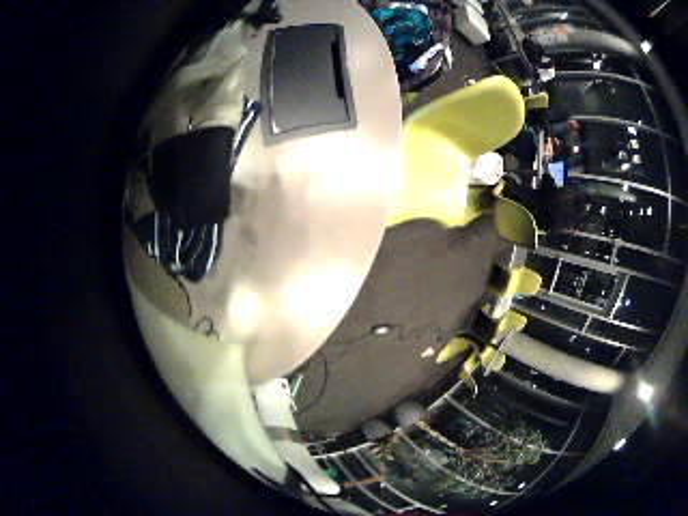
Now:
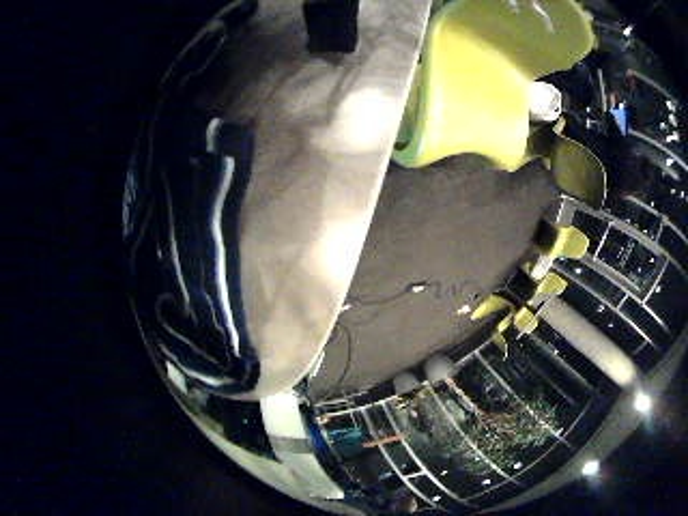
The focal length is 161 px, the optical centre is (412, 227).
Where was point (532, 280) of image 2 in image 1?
[492, 320]
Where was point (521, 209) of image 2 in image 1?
[473, 257]
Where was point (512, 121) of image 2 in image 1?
[454, 191]
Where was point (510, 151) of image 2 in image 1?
[454, 215]
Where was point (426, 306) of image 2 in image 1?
[390, 348]
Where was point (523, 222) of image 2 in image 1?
[477, 268]
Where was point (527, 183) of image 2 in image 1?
[478, 233]
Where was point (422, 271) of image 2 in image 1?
[385, 314]
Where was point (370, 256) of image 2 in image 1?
hidden
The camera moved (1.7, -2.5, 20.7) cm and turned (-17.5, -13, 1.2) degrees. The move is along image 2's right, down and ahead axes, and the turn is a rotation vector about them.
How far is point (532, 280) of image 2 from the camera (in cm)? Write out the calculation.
Match in image 1: (492, 320)
Lens distortion: too large to triangulate
Estimated depth ≈ 218.3 cm
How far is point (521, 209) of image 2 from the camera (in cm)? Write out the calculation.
Match in image 1: (473, 257)
Lens distortion: too large to triangulate
Estimated depth ≈ 158.2 cm
